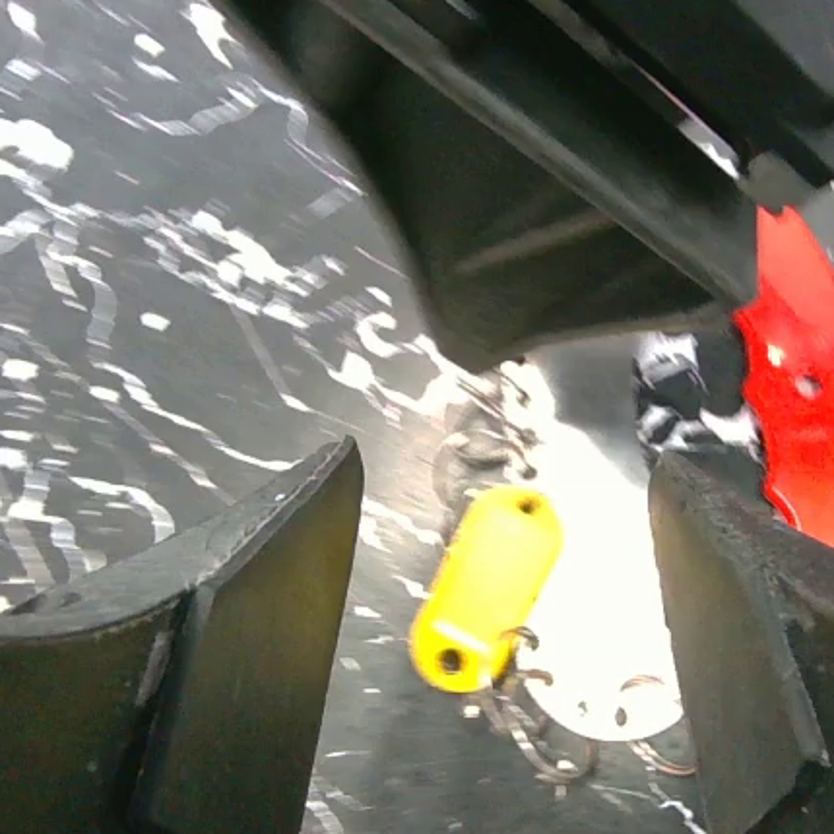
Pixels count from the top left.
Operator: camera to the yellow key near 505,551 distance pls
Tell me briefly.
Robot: About 17.5 centimetres from the camera.
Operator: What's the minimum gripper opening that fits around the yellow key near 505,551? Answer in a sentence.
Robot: It's about 2.3 centimetres across.
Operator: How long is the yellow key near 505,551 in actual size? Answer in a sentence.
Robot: I'd say 4.9 centimetres.
